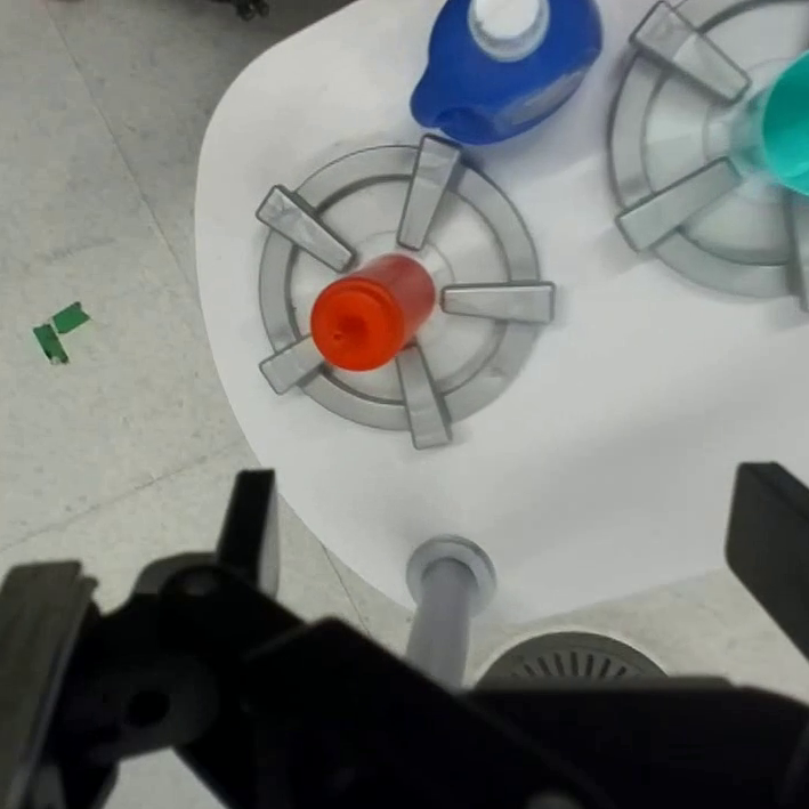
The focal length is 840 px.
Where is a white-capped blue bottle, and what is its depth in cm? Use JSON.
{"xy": [512, 47], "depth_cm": 25.0}
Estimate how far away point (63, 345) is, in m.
0.930
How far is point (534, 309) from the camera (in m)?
0.358
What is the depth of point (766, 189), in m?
0.340
